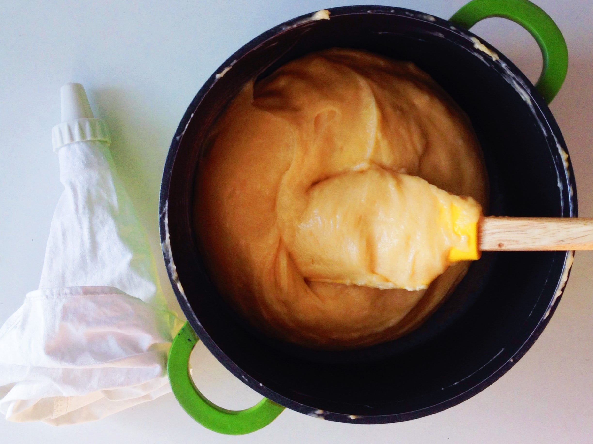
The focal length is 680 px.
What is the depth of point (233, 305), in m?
0.405
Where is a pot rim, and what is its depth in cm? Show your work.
Position in the image: (470, 47)
Edges: (221, 360), (506, 58)
Span in the image = sqrt((506 - 221)^2 + (360 - 58)^2) = 415 px
True span ≈ 21.3 cm
Depth = focal length * true span / span in the image = 680 * 21.3 / 415 = 34.9 cm
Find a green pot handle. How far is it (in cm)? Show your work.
Position in the image: (206, 406)
Edges: (169, 356), (254, 431)
Span in the image = sqrt((254 - 169)^2 + (431 - 356)^2) = 113 px
True span ≈ 6.2 cm
Depth = focal length * true span / span in the image = 680 * 6.2 / 113 = 37.3 cm
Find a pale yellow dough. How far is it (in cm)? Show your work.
Position in the image: (337, 198)
Edges: (280, 336), (394, 61)
Span in the image = sqrt((394 - 280)^2 + (336 - 61)^2) = 298 px
True span ≈ 17.0 cm
Depth = focal length * true span / span in the image = 680 * 17.0 / 298 = 38.8 cm
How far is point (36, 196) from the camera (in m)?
0.425
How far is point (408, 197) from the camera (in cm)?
36.6
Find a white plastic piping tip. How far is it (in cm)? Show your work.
Position in the image: (74, 103)
Edges: (69, 83), (79, 118)
Span in the image = sqrt((79 - 69)^2 + (118 - 83)^2) = 36 px
True span ≈ 2.2 cm
Depth = focal length * true span / span in the image = 680 * 2.2 / 36 = 41.6 cm
